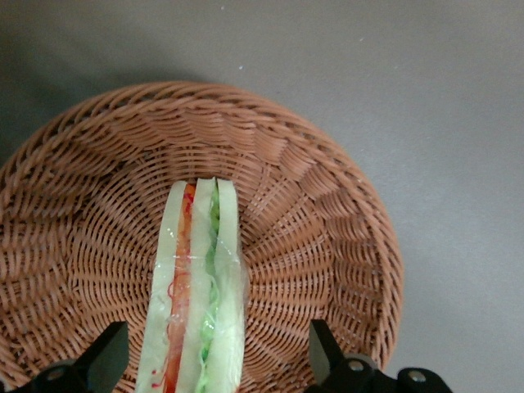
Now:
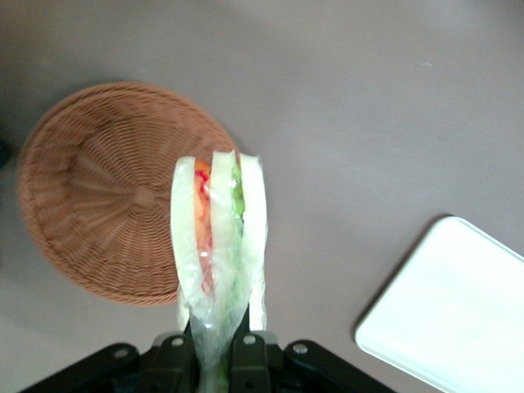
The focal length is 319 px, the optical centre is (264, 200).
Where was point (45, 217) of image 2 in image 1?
[13, 299]
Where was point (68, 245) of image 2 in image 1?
[47, 346]
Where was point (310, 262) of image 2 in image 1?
out of view
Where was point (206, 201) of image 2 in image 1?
moved
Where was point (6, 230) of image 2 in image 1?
out of view
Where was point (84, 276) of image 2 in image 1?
out of view
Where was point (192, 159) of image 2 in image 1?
moved
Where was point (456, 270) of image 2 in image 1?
out of view
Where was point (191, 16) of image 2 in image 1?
out of view
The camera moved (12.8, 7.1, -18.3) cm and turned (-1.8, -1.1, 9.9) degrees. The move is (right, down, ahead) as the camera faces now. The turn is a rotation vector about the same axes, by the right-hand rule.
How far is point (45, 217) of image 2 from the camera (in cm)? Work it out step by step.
Match in image 1: (13, 299)
Lens distortion: small
With the camera's turn undone = (13, 299) rotated by (1.8, 1.1, -9.9) degrees = (45, 327)
Shift in y = 327 − 217 = 110 px
Pixels from centre = 327 − 200 = 127 px
Depth = (focal length × move down − pixels from centre × move ahead) ÷ shift = (319 × 7.1 − 127 × (-18.3)) ÷ 110 = (2264.9 − (-2324.1)) ÷ 110 = 4589 ÷ 110 = 41.7 cm
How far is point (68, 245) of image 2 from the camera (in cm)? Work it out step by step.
Match in image 1: (47, 346)
Lens distortion: small
With the camera's turn undone = (47, 346) rotated by (1.8, 1.1, -9.9) degrees = (86, 366)
Shift in y = 366 − 245 = 121 px
Pixels from centre = 366 − 200 = 166 px
Depth = (focal length × move down − pixels from centre × move ahead) ÷ shift = (319 × 7.1 − 166 × (-18.3)) ÷ 121 = (2264.9 − (-3037.8)) ÷ 121 = 5302.7 ÷ 121 = 43.8 cm
